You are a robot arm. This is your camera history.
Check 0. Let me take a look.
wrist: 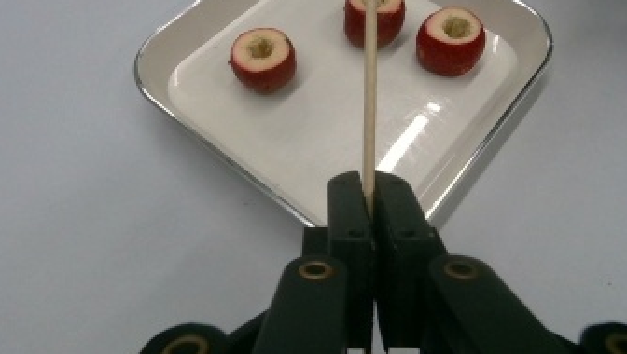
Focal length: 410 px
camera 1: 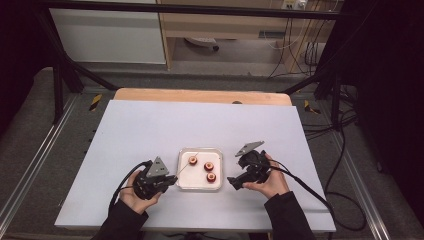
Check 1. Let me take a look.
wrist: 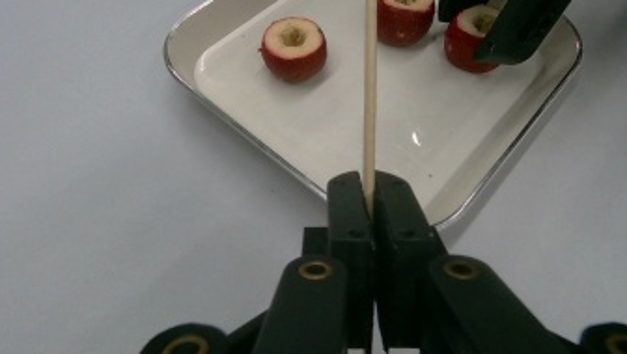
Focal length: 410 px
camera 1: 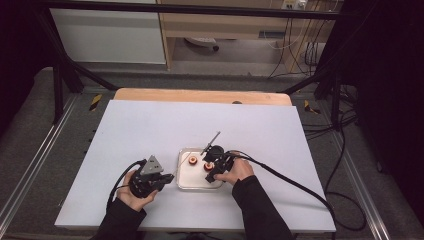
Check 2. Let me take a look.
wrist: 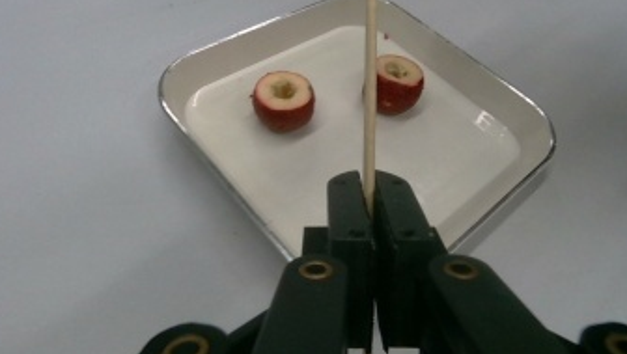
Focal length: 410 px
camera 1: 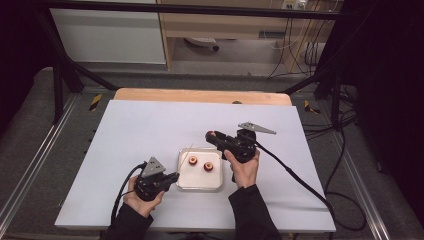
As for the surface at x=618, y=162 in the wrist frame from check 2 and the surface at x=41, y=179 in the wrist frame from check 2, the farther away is the surface at x=618, y=162 in the wrist frame from check 2.
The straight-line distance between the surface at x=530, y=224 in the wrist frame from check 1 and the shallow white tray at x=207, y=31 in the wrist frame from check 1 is 6.6 inches.
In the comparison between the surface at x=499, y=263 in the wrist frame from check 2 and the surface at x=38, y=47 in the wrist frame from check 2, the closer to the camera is the surface at x=499, y=263 in the wrist frame from check 2.
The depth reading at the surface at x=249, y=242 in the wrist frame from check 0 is 6.3 inches.
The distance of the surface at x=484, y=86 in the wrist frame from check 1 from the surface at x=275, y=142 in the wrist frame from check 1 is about 4.0 inches.
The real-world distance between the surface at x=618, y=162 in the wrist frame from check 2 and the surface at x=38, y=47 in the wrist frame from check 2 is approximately 12.5 inches.
